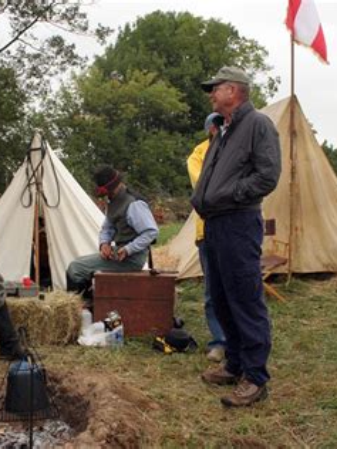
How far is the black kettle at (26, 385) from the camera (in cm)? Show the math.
Edges: (25, 360), (25, 416)
True size ≈ 25.4 cm
Apparent size = 416 − 360 = 56 px
Focal length ≈ 630 px
Distance from the camera = focal length × true size / apparent size = 630 × 25.4 / 56 = 285.8 cm
